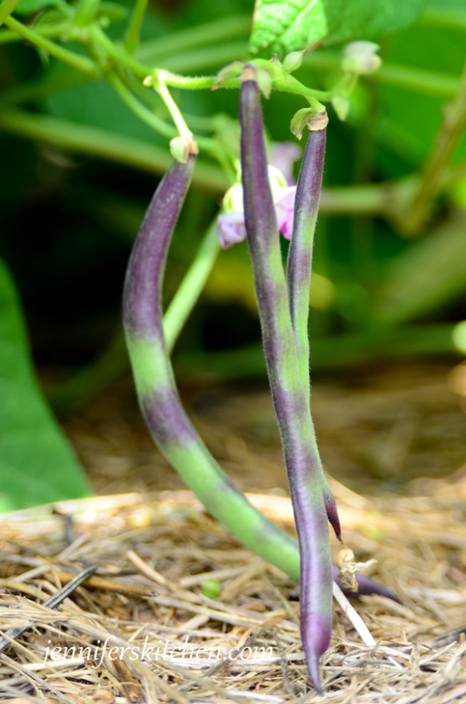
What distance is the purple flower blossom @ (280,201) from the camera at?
I'd say 22.6 cm.
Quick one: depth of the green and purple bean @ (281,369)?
Depth: 20.7 cm.
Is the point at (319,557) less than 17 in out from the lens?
yes
